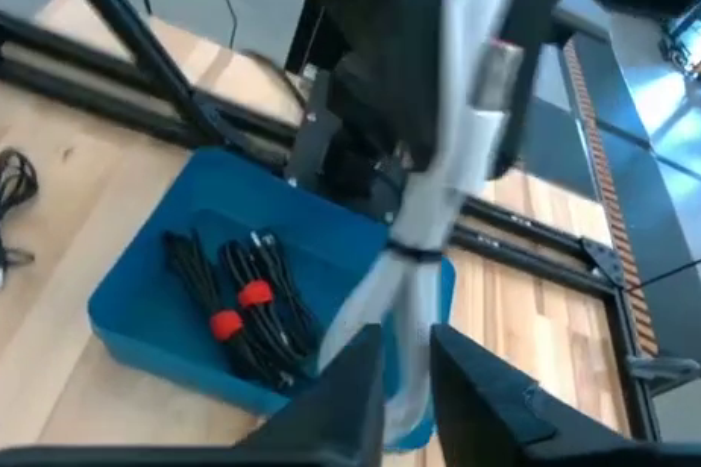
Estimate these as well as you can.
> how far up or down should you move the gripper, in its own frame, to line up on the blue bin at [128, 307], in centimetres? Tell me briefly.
Move 11.5 cm down.
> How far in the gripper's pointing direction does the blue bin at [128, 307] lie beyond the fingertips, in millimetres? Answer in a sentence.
Along the tool axis, the blue bin at [128, 307] sits beyond the tool tip by 249 mm.
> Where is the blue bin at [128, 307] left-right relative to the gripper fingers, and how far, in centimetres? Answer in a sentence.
Laterally, the blue bin at [128, 307] lies away from the gripper tips by 19.9 cm to the left.
